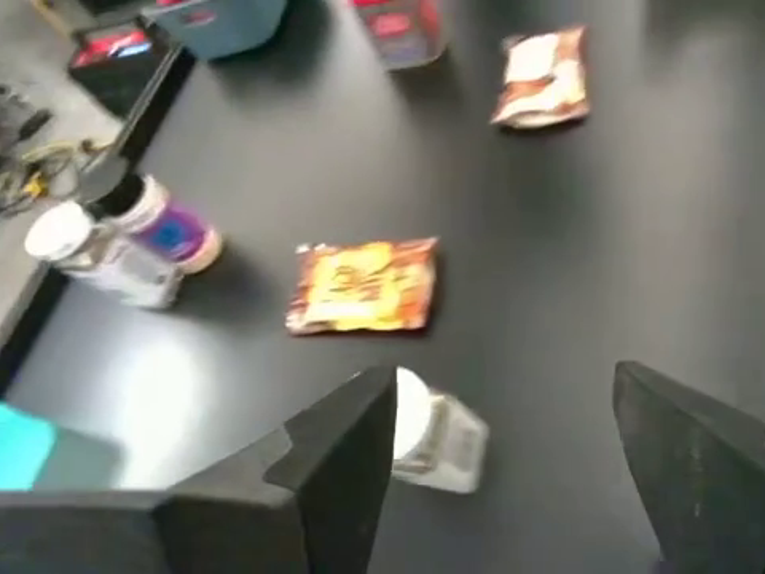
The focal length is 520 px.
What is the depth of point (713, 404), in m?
0.083
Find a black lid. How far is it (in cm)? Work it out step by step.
Position in the image: (110, 184)
Opposite edges: (89, 210), (132, 167)
Apparent span = sqrt((132 - 89)^2 + (210 - 167)^2) = 61 px
True span ≈ 4.5 cm
Distance = focal length * true span / apparent span = 520 * 4.5 / 61 = 38.4 cm
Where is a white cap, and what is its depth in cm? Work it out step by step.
Position in the image: (61, 230)
Opposite edges: (33, 258), (81, 209)
Apparent span = sqrt((81 - 33)^2 + (258 - 209)^2) = 69 px
True span ≈ 4.9 cm
Distance = focal length * true span / apparent span = 520 * 4.9 / 69 = 36.9 cm
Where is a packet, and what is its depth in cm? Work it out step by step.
Position in the image: (542, 101)
Opposite edges: (505, 80), (584, 75)
Apparent span = sqrt((584 - 505)^2 + (80 - 75)^2) = 79 px
True span ≈ 6.7 cm
Distance = focal length * true span / apparent span = 520 * 6.7 / 79 = 44.1 cm
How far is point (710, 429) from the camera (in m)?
0.073
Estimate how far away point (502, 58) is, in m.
0.478
